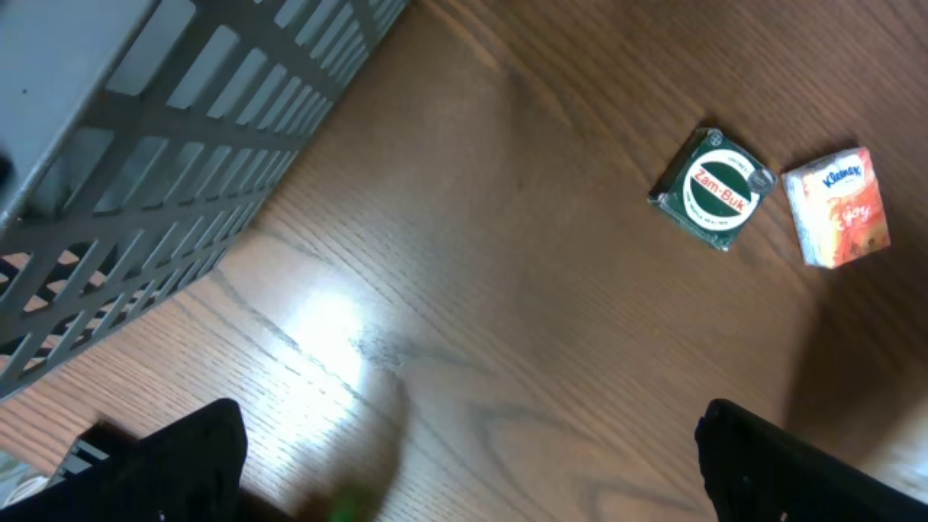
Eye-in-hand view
Compute the up-down displacement of the grey basket at <171, 129> from the gripper's pointing axis in the gripper frame. I need it in inches. Number only. Use signs: + is up.
1.8
What lateral correction lines the TCP up with the grey basket at <171, 129> (inches)? Number only. Use signs: + is right.
-3.5
After a 6 inches push forward along its pointing axis, is the end effector still shy of the grey basket at <171, 129>? Return a boolean.
False
